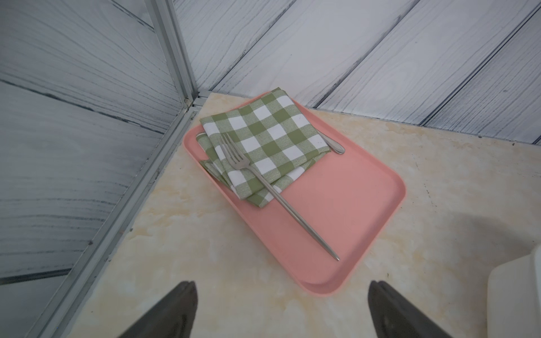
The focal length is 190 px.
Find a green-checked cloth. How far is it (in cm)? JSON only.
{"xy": [267, 127], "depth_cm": 31.9}
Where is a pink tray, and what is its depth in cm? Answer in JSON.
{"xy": [348, 194], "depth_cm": 27.5}
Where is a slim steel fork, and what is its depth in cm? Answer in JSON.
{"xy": [237, 159], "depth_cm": 28.2}
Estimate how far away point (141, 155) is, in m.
0.344
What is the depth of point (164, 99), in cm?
37.4
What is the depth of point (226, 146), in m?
0.286
